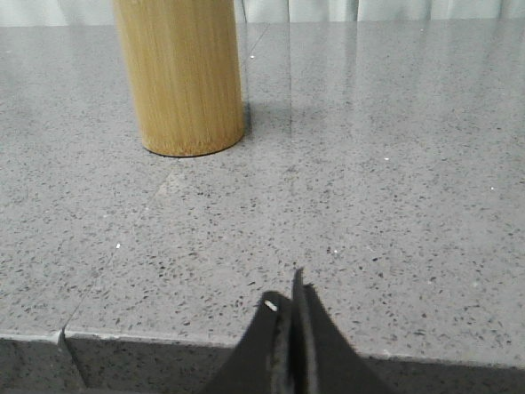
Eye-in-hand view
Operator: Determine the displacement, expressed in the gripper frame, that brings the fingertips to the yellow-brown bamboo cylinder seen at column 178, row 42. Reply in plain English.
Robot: The gripper should go 6.9 centimetres to the left, 6.8 centimetres up and 19.5 centimetres forward.
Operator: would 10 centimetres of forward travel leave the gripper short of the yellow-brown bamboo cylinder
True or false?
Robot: True.
